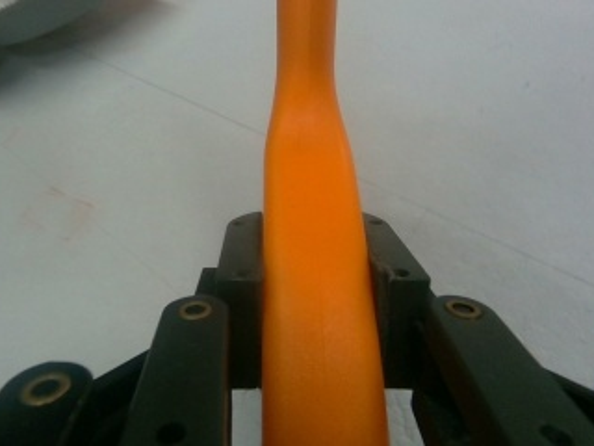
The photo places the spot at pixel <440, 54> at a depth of nine inches.
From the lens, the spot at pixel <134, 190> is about nine inches away.
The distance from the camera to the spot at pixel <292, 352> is three inches.
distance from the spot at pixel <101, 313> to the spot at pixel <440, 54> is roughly nine inches
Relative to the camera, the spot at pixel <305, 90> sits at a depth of five inches.
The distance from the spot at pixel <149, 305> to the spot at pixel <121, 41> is nine inches.
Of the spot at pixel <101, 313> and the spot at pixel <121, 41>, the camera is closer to the spot at pixel <101, 313>.
